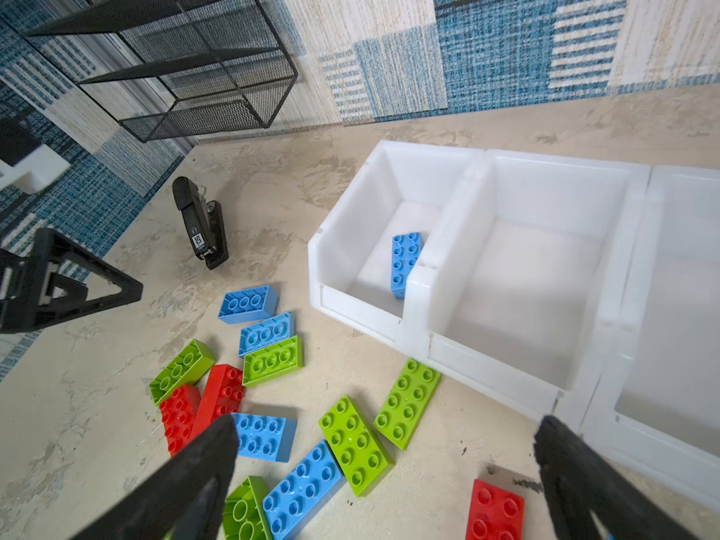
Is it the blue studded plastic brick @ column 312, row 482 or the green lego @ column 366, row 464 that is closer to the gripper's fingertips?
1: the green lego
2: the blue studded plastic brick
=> 1
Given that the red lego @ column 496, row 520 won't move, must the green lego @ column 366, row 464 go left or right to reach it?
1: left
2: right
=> 2
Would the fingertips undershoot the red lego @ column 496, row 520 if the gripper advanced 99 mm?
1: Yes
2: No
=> 2
